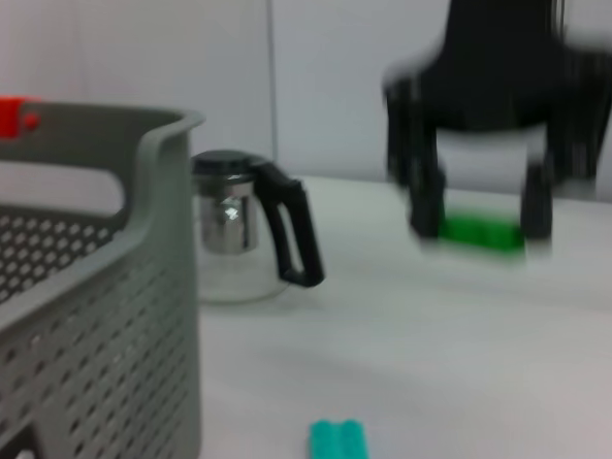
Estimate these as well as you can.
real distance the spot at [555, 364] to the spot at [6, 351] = 0.373 meters
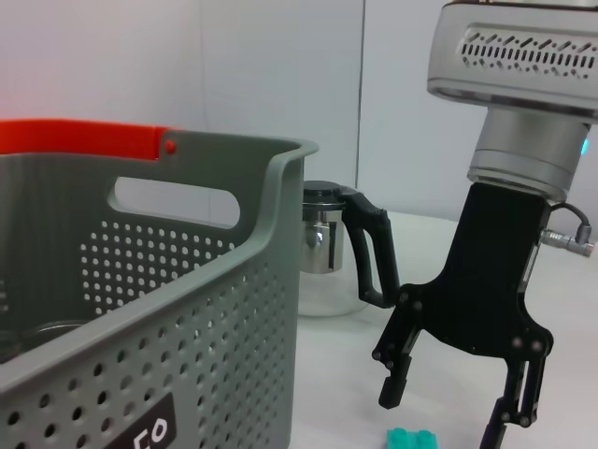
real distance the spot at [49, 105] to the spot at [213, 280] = 0.301 meters
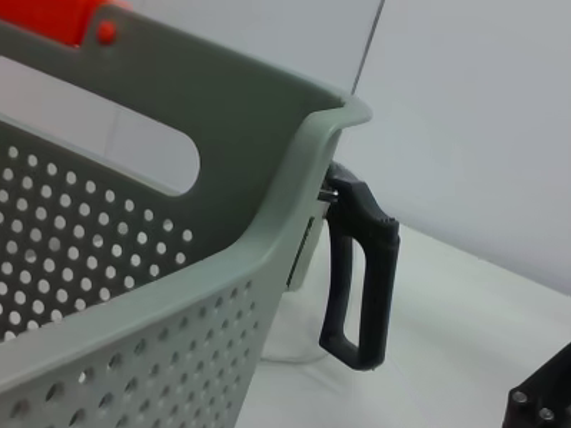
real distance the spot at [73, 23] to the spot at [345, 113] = 0.141 meters
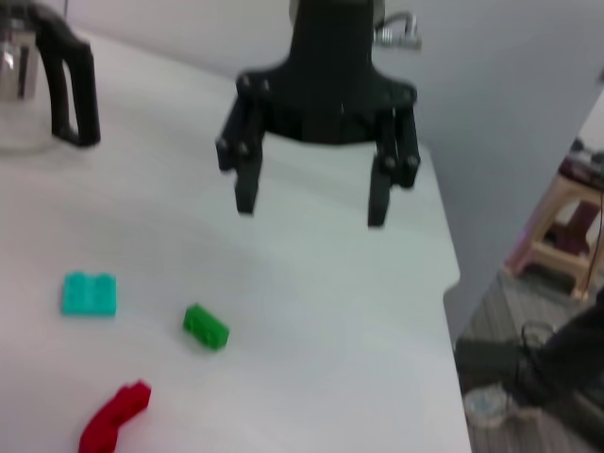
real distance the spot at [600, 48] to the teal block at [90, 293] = 0.771 meters
